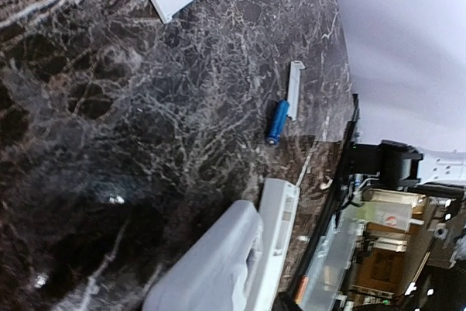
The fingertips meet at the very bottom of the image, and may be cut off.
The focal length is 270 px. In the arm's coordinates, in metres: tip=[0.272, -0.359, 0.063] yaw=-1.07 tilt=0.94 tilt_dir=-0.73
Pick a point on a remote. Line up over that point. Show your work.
Remote: pixel (275, 242)
Spot straight below the gripper: (139, 267)
Gap right in the image: about 0.111 m
Gap up in the image: about -0.023 m, ignoring height (the point only appears above the landing spot because of the viewpoint)
Image right, in the arm's axes = (cos(yaw), sin(yaw)) = (cos(-1.07), sin(-1.07)) = (0.480, -0.877)
Image up, in the arm's axes = (-sin(yaw), cos(yaw)) = (0.877, 0.480)
Move = gap right * image right + gap up * image up = 0.111 * (0.480, -0.877) + (-0.023) * (0.877, 0.480) = (0.033, -0.108) m
Goal = tip + move = (0.272, -0.359) + (0.033, -0.108) = (0.305, -0.467) m
Distance to move = sqrt(0.033^2 + (-0.108)^2) = 0.113 m
Lined up to begin with (within 0.02 m)? 0.113 >= 0.02, so no
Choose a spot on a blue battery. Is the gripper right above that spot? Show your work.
Blue battery: pixel (278, 121)
Spot straight below the gripper: (139, 267)
Gap right in the image: about 0.135 m
Gap up in the image: about 0.071 m
Image right, in the arm's axes = (cos(yaw), sin(yaw)) = (cos(-1.07), sin(-1.07)) = (0.480, -0.877)
Image up, in the arm's axes = (-sin(yaw), cos(yaw)) = (0.877, 0.480)
Move = gap right * image right + gap up * image up = 0.135 * (0.480, -0.877) + 0.071 * (0.877, 0.480) = (0.127, -0.084) m
Goal = tip + move = (0.272, -0.359) + (0.127, -0.084) = (0.399, -0.443) m
Distance to move = sqrt(0.127^2 + (-0.084)^2) = 0.152 m
Lined up (within 0.02 m)? 0.152 >= 0.02, so no
